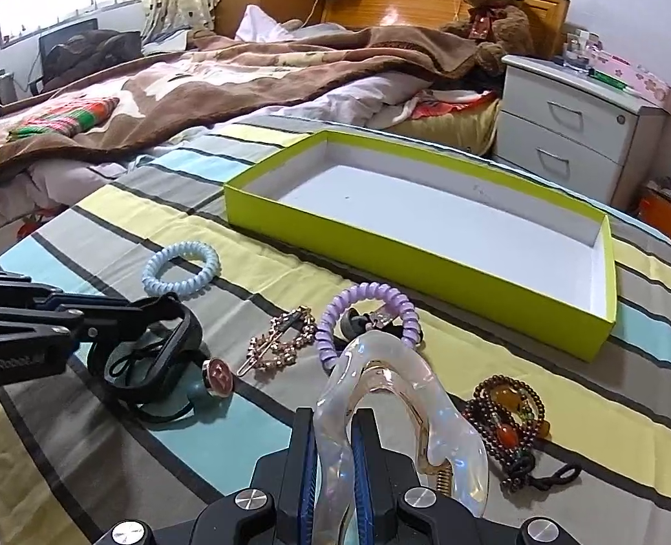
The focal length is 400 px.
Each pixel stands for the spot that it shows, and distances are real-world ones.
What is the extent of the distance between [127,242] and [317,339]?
0.19 metres

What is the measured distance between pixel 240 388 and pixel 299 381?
0.098 ft

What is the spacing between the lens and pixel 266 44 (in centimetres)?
139.6

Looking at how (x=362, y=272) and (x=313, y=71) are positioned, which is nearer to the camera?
(x=362, y=272)

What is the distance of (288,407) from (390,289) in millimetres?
79

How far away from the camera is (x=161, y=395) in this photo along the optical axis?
0.18 meters

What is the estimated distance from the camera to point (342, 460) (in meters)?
0.10

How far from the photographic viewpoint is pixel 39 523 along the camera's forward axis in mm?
116

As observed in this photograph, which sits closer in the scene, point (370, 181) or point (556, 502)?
point (556, 502)

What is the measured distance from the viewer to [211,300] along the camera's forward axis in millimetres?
236

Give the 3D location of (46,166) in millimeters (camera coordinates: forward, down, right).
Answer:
(543, -202, -496)

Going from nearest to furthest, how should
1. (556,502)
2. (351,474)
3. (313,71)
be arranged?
(351,474) < (556,502) < (313,71)

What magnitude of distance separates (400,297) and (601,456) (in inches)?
5.37

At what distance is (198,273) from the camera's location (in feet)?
0.84

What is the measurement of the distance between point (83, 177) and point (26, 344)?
565 millimetres

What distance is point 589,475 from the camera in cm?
14.4

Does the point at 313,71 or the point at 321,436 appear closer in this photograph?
the point at 321,436

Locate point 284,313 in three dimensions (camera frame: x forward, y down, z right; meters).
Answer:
(0.227, 0.023, -0.030)

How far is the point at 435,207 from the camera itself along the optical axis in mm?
326

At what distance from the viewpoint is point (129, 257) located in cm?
27.1

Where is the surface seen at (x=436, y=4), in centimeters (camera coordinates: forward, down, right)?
(143.4, -120.1, 43.9)

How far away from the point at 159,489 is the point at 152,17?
9.489ft

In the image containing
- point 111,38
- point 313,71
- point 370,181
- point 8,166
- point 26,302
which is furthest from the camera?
point 111,38
